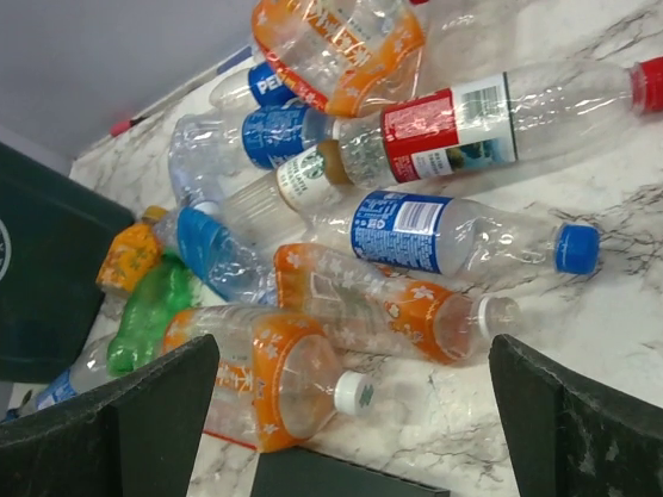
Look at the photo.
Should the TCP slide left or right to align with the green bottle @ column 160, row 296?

left

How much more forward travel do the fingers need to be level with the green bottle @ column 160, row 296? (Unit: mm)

about 249 mm

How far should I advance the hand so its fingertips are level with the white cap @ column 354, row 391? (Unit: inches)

about 2.6 in

